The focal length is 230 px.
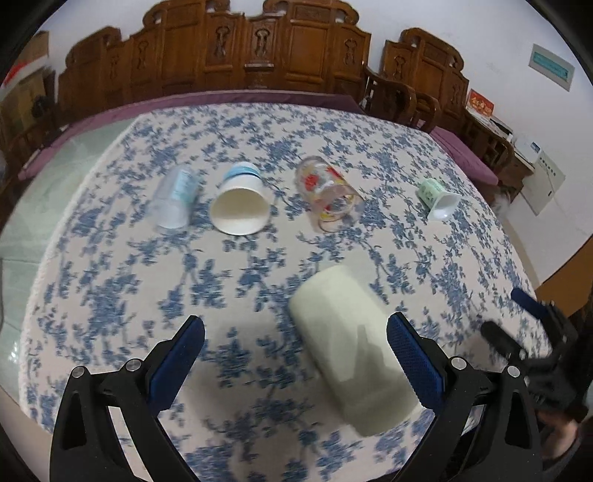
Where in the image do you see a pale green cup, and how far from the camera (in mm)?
(348, 349), 168 mm

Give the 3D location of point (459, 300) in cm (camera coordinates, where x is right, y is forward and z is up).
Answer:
(23.7, 26.4, -7.0)

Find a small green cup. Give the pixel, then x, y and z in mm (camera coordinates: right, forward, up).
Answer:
(437, 196), at (239, 323, 94)

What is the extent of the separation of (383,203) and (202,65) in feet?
4.040

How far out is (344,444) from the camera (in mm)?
155

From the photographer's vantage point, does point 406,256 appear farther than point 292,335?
Yes

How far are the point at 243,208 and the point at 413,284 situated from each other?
23.4cm

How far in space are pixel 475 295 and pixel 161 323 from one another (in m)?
0.430

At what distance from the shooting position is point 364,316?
0.582 ft

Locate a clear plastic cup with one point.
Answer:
(174,196)

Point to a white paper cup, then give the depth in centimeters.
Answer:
(241, 200), 24.5 centimeters

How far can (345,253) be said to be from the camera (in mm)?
284

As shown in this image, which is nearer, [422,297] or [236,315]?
[236,315]

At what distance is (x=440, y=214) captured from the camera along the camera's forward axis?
349 mm

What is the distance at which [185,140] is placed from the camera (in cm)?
40.2

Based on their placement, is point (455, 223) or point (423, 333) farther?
point (455, 223)

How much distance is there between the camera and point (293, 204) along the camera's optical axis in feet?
1.059

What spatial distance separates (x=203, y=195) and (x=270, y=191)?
0.335ft

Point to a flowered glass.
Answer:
(329, 196)

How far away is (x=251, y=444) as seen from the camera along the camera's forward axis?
0.147 meters

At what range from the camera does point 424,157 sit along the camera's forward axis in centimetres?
51.4

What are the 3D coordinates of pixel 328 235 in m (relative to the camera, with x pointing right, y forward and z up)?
(0.043, 0.297, 0.021)
